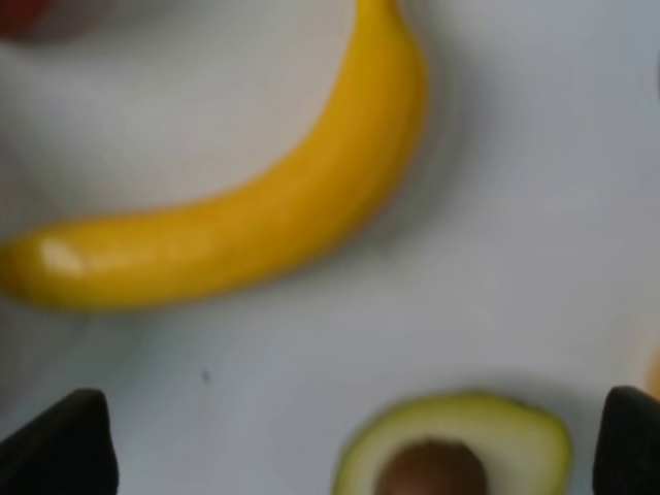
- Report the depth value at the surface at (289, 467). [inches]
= 10.3
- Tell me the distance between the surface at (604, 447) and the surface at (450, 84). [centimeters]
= 15.6
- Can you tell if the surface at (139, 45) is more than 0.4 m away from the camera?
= nope
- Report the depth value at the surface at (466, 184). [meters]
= 0.240
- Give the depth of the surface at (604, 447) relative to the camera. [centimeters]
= 11.5
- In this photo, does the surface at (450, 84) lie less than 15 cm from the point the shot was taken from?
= nope
